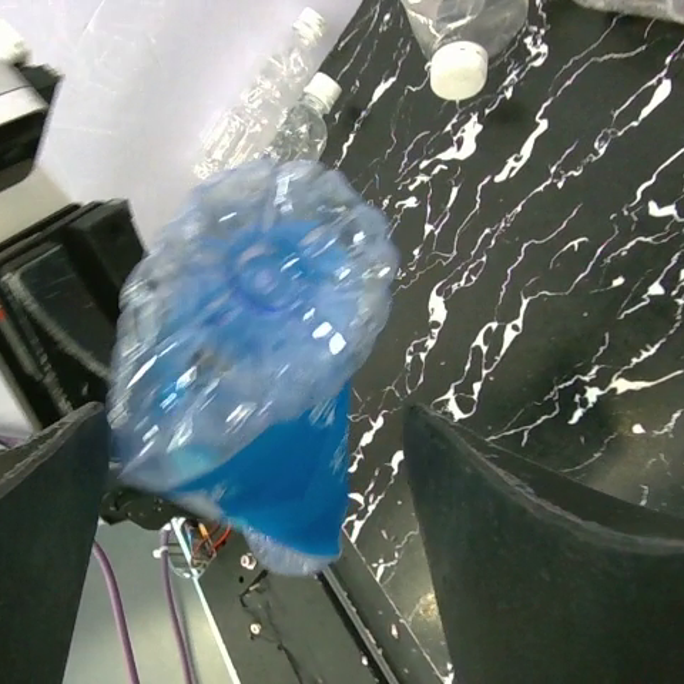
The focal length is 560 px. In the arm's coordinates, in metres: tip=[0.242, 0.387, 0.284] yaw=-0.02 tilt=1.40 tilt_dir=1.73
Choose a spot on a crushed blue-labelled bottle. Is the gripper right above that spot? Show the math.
Crushed blue-labelled bottle: at (254, 312)
Where the gripper would land: (258, 420)
Error right in the image ≈ 0.020 m
Error up in the image ≈ 0.017 m
Image right, in the arm's axes = (cos(yaw), sin(yaw)) = (cos(-0.02), sin(-0.02)) = (1.000, -0.020)
Image up, in the arm's axes = (-sin(yaw), cos(yaw)) = (0.020, 1.000)
Move = error right · image right + error up · image up = 0.020 · (1.000, -0.020) + 0.017 · (0.020, 1.000) = (0.020, 0.017) m
Goal = tip + move = (0.242, 0.387) + (0.020, 0.017) = (0.262, 0.404) m
Length of the move = √(0.020² + 0.017²) = 0.026 m
Lined up (within 0.02 m)? 0.026 ≥ 0.02, so no
